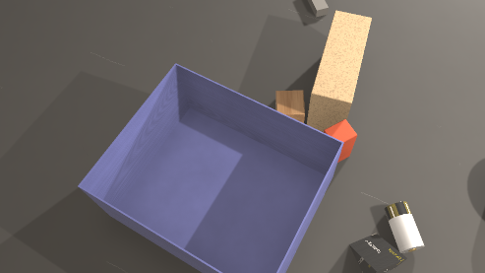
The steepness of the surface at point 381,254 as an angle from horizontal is 53 degrees.
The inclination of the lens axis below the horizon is 64 degrees.
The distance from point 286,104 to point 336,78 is 9.3 centimetres.
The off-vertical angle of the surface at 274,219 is 90 degrees.
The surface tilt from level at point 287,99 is 0 degrees.
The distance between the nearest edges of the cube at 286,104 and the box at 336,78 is 0.5 centimetres.
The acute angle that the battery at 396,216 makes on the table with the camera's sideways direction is 79 degrees.
